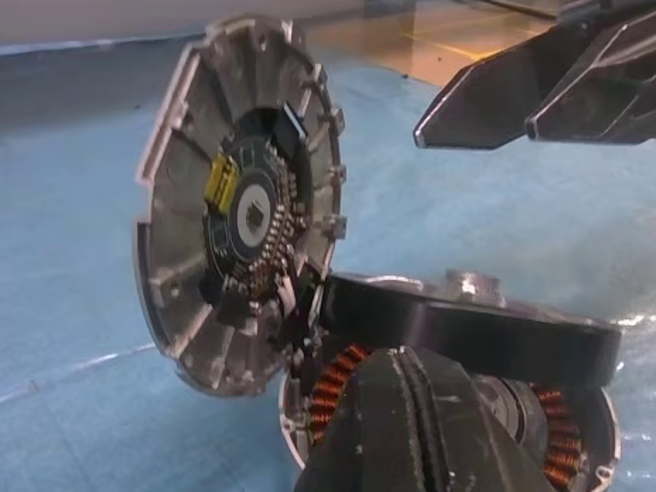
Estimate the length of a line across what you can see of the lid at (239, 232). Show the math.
True span ≈ 8.5 cm
Opposite edges: (239, 17), (239, 393)
Span in the image = 393 - 17 = 376 px
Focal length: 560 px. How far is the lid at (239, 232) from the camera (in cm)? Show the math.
Depth = focal length * true span / span in the image = 560 * 8.5 / 376 = 12.7 cm
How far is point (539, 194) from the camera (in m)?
0.333
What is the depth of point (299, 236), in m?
0.162
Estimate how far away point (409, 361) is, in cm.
8.7
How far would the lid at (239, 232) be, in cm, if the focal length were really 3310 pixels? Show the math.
Depth = focal length * true span / span in the image = 3310 * 8.5 / 376 = 74.8 cm
